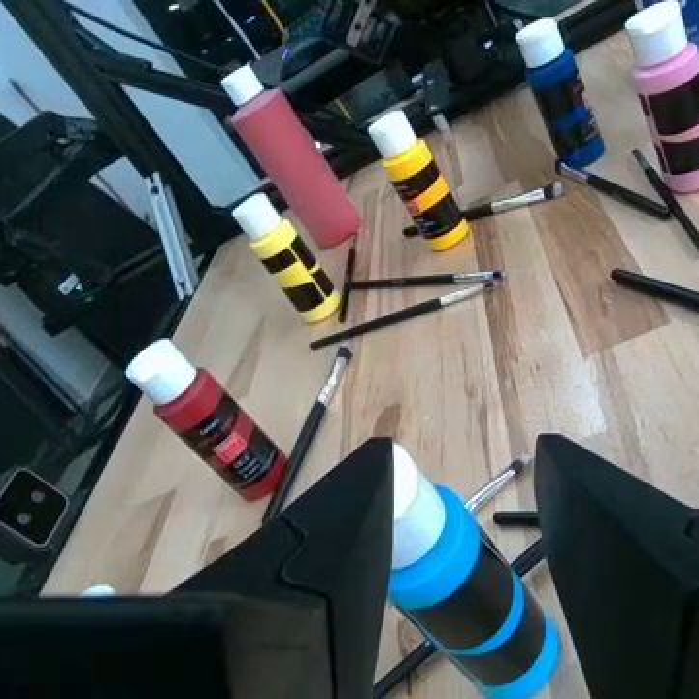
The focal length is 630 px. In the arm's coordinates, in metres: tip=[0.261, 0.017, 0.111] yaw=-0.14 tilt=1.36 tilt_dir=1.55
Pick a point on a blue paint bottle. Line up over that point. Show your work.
Blue paint bottle: pixel (461, 575)
Spot straight below the gripper: below the picture
Offset right in the picture ~ -0.032 m
Offset up in the picture ~ 0.025 m
Picture right, in the arm's axes = (cos(yaw), sin(yaw)) = (cos(-0.14), sin(-0.14)) = (0.990, -0.140)
Picture up, in the arm's axes = (-sin(yaw), cos(yaw)) = (0.140, 0.990)
Move = offset right * picture right + offset up * picture up = -0.032 * (0.990, -0.140) + 0.025 * (0.140, 0.990) = (-0.028, 0.029) m
Target = tip + move = (0.261, 0.017) + (-0.028, 0.029) = (0.233, 0.046) m
Length of the move = sqrt((-0.028)**2 + 0.029**2) = 0.040 m
Lined up before moving (within 0.02 m)? 0.040 >= 0.02, so no
